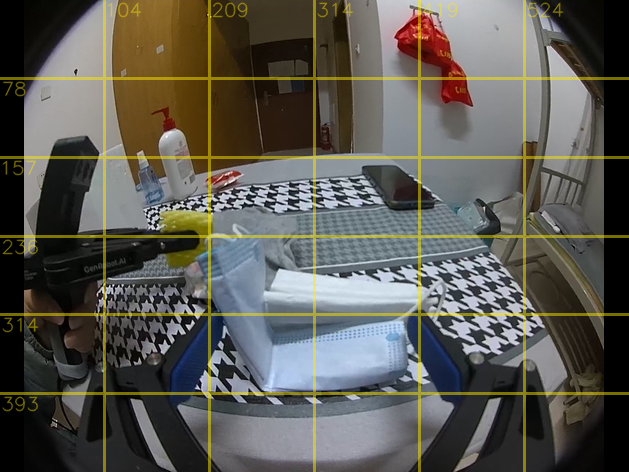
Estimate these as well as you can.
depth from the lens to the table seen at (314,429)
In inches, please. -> Roughly 3.9 in.
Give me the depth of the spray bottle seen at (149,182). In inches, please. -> Roughly 15.2 in.
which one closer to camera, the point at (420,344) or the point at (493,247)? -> The point at (420,344).
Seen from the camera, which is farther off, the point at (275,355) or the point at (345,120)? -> The point at (345,120).
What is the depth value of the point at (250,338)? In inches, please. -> Roughly 4.3 in.
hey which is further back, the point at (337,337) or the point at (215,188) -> The point at (215,188).
